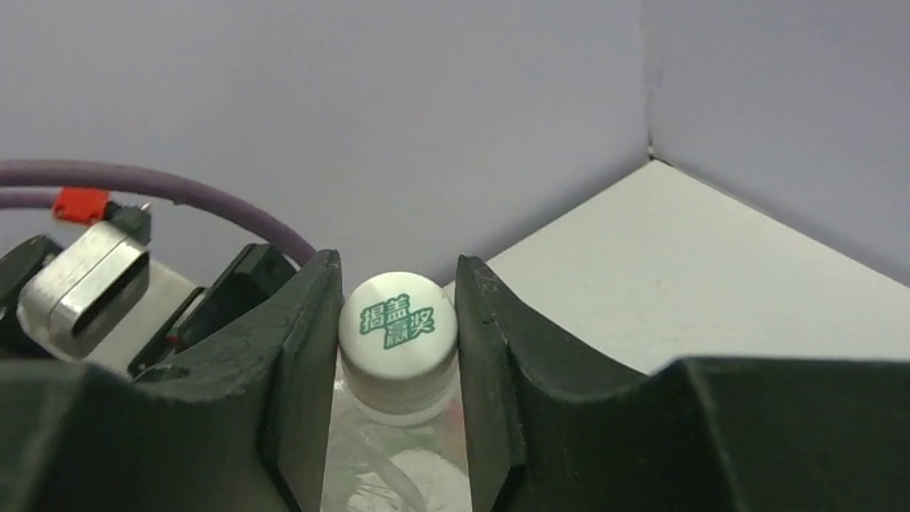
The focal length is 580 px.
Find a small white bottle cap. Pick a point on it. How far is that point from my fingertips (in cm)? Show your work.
Where the fingertips would meet: pixel (397, 263), depth ~ 14.9 cm
Small white bottle cap: pixel (399, 313), depth ~ 13.9 cm
Forward = object depth - fingertip depth = 13.9 - 14.9 = -1.0 cm
Right of the fingertips ~ 0.1 cm
Down from the fingertips ~ 1.1 cm
Total distance = sqrt(forward**2 + right**2 + down**2) = sqrt((-1.0)**2 + 0.1**2 + 1.1**2) = 1.5 cm
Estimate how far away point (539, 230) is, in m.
0.876
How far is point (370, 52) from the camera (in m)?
0.645
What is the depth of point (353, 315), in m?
0.139
